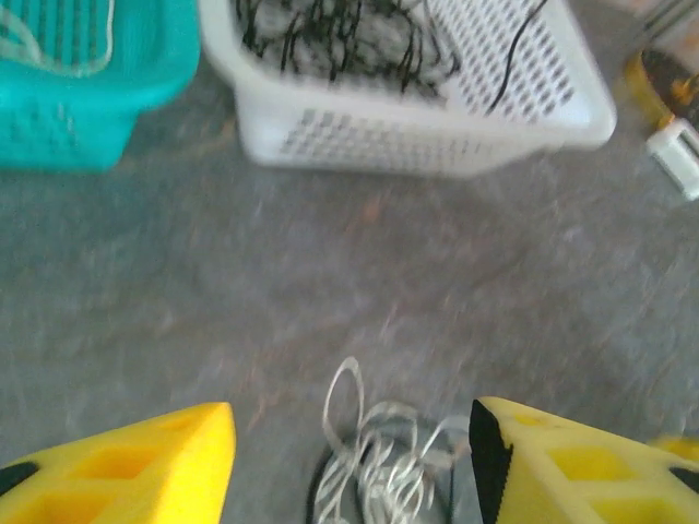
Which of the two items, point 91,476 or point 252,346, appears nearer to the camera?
point 91,476

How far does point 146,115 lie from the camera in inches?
10.70

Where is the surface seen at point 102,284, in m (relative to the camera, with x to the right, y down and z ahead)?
(-0.128, 0.011, 0.225)

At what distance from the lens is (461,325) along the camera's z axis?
0.303 metres

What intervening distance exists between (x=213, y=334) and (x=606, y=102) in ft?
0.962

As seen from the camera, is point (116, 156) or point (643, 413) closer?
point (116, 156)

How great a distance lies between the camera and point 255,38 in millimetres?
312

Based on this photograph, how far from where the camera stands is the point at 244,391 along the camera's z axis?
0.232 m

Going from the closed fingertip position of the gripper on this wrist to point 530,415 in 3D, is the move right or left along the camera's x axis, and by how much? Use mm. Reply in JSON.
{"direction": "right", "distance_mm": 34}

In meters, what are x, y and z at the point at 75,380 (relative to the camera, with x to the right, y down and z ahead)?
(-0.129, 0.056, 0.204)

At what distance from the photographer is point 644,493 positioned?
5.6 cm

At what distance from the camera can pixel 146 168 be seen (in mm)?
258

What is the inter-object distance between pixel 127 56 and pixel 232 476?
0.252 meters

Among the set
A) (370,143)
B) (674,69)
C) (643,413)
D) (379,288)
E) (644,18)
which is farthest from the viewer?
(644,18)

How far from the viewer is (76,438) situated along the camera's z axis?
196 mm

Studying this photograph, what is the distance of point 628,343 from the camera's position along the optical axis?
363 millimetres

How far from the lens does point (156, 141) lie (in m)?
0.268

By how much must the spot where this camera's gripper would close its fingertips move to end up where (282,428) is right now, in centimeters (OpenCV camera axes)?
(-3.5, 5.5, 13.8)

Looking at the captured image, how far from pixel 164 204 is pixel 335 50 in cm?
19.2

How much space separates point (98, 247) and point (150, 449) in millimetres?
193

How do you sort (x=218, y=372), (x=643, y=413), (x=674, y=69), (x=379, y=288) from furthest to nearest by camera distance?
(x=674, y=69) → (x=643, y=413) → (x=379, y=288) → (x=218, y=372)

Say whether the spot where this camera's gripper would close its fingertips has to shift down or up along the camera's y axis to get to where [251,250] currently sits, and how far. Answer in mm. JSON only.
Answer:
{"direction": "up", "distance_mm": 42}

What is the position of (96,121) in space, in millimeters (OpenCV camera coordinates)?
(-107, -61, 184)

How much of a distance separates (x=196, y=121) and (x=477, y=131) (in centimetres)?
18.1

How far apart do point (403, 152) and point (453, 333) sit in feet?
0.421

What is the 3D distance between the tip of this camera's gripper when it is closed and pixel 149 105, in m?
0.140
